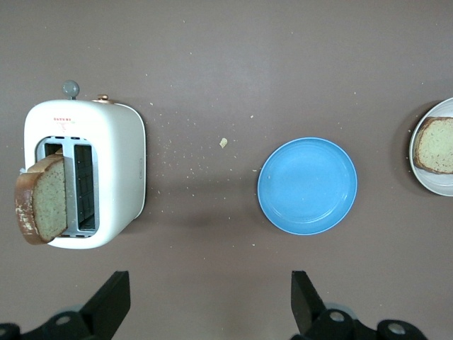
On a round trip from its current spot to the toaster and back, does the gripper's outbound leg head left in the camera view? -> yes
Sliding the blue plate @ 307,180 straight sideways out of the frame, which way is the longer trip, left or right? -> left
